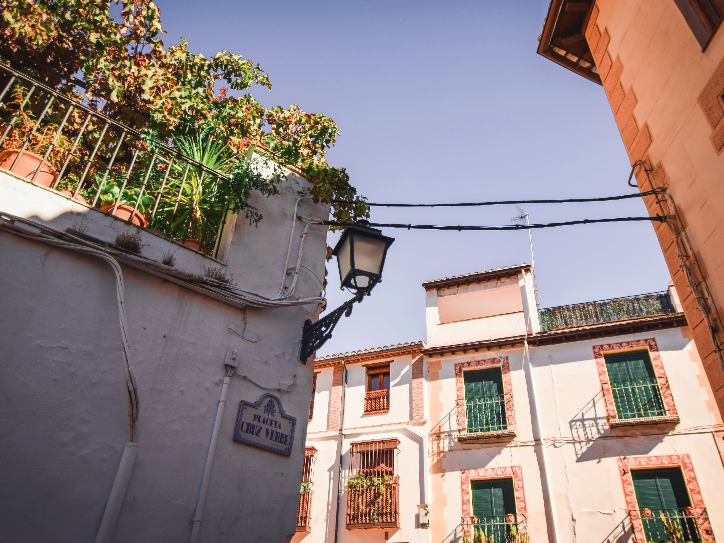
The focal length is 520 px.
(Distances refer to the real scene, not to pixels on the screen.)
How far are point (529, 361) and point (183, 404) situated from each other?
43.8 feet

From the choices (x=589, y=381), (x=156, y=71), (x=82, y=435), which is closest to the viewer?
(x=82, y=435)

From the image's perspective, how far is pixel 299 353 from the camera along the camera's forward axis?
15.6ft

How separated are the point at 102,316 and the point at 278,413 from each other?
159 centimetres

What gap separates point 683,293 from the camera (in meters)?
5.85

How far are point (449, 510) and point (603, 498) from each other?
13.0 feet

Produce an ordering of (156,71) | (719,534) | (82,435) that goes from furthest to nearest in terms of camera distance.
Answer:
(719,534), (156,71), (82,435)

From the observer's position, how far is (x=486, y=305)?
17832 millimetres

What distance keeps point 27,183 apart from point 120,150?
9.73ft

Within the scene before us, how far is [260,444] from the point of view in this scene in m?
4.10

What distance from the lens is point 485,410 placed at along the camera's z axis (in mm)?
15290

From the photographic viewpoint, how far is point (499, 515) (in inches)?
536

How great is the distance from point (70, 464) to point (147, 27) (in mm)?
5483

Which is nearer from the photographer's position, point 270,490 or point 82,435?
point 82,435

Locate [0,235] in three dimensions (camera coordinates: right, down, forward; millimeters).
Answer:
(-2486, -248, 3534)

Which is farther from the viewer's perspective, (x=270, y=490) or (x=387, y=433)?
(x=387, y=433)

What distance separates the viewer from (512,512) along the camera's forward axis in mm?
13518

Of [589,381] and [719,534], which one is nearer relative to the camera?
[719,534]

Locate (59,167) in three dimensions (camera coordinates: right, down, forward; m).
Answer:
(-3.16, -1.09, 5.37)

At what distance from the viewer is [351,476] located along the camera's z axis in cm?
1579

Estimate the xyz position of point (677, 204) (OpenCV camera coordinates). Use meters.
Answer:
(3.56, -0.75, 5.84)

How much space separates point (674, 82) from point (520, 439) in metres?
11.0

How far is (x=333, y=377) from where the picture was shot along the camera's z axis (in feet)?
59.5
